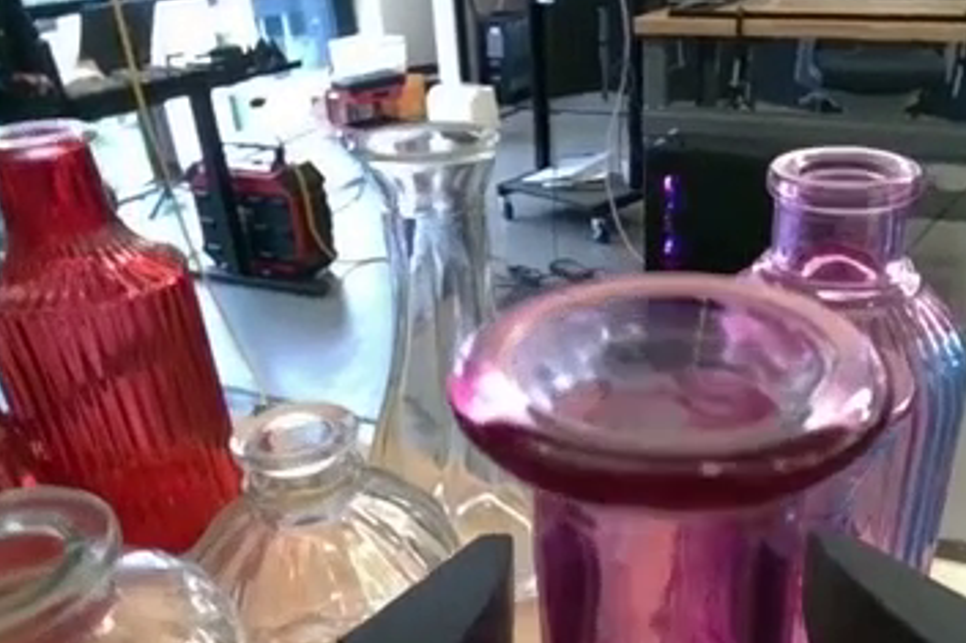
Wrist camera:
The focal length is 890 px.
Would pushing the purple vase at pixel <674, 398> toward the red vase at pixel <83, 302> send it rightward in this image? no
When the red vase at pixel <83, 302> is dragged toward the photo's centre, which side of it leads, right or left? right
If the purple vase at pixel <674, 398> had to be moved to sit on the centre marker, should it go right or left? left
